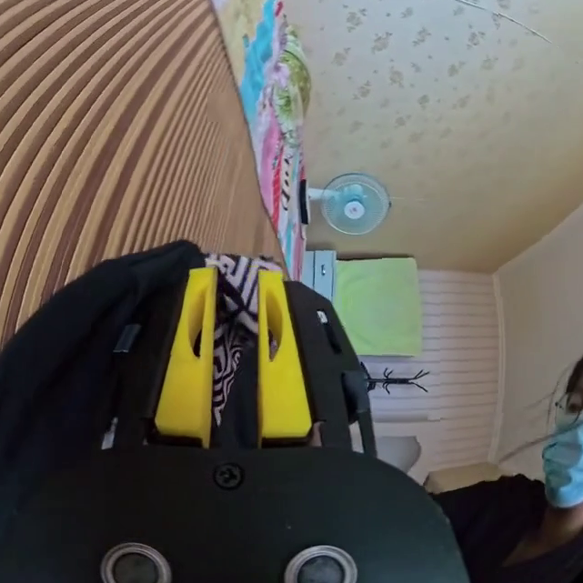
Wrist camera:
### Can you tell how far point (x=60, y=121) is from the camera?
Depth: 0.2 feet.

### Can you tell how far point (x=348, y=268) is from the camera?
Depth: 8.3 feet.

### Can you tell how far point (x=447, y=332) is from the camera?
Depth: 8.5 feet.

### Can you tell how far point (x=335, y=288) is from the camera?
Depth: 7.6 feet.

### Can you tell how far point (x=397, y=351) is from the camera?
Depth: 7.5 feet.

